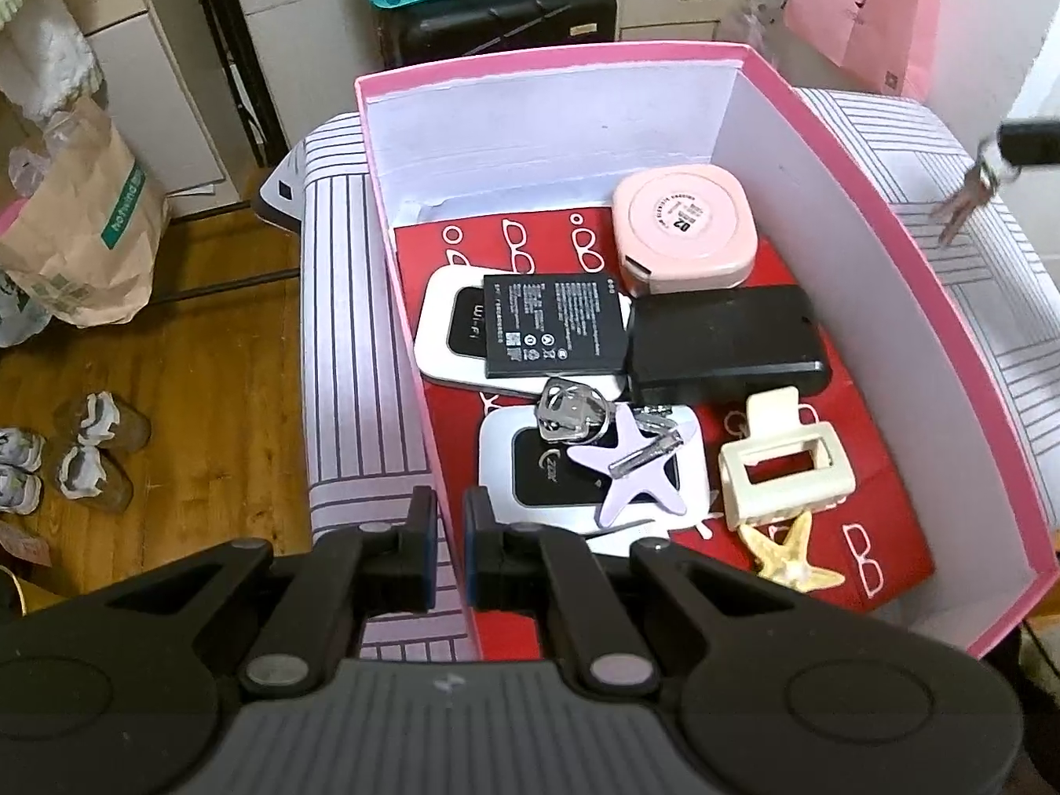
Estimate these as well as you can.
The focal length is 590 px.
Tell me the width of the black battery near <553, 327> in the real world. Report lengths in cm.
6.4 centimeters

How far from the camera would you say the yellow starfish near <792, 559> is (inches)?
About 7.9 inches.

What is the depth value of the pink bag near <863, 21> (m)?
I'd estimate 0.667 meters.

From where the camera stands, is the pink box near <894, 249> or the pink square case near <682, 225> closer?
The pink box is nearer the lens.

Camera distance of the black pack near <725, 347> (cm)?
It's about 23.1 centimeters away.

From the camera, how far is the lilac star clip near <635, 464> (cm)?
About 21.7 centimeters.

